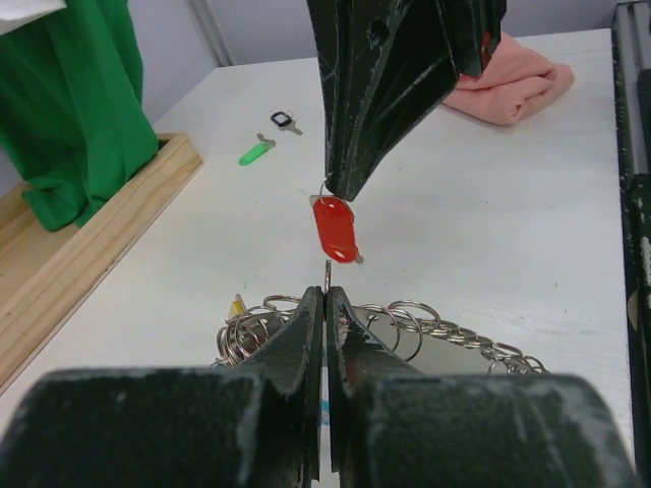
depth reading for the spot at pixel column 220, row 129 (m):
0.63
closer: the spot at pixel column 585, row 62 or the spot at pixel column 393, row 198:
spot at pixel column 393, row 198
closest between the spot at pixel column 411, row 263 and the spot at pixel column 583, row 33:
spot at pixel column 411, row 263
